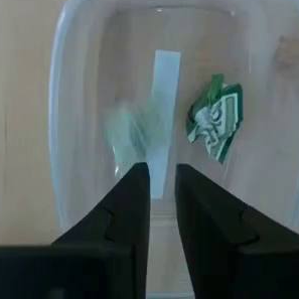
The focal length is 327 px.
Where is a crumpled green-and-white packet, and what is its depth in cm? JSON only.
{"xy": [216, 120], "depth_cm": 16.0}
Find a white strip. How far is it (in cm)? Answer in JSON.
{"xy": [166, 103], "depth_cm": 17.1}
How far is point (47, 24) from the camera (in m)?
0.179
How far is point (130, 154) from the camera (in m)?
0.182
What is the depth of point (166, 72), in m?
0.166
